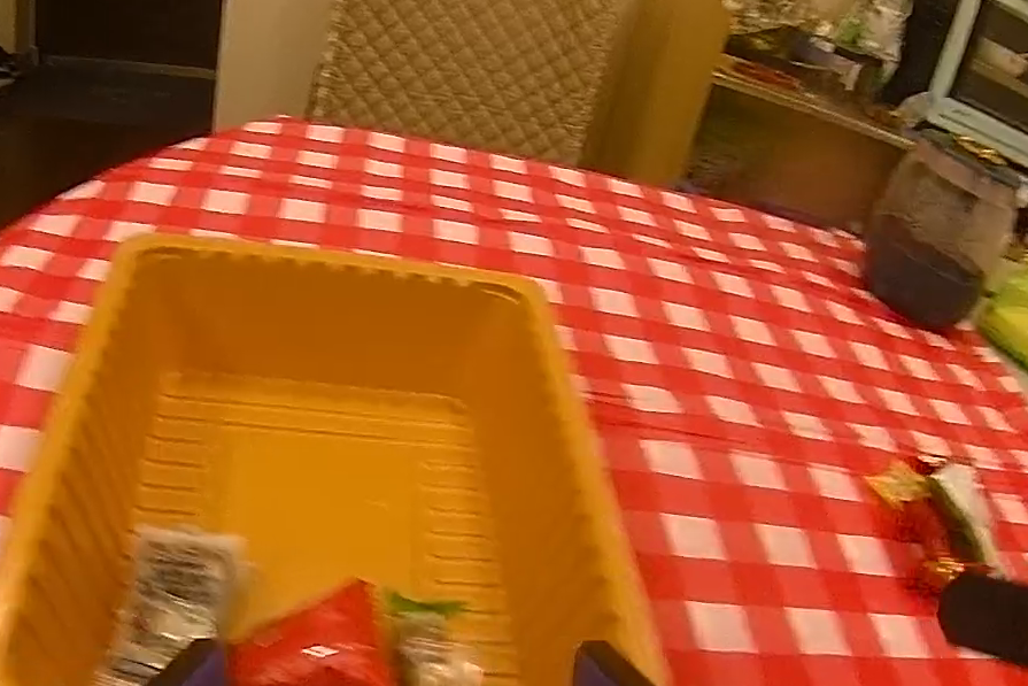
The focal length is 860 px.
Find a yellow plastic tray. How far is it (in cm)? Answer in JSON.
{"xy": [384, 423], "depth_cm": 43.4}
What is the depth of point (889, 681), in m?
0.356
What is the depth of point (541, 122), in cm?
127.9
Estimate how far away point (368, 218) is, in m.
0.603
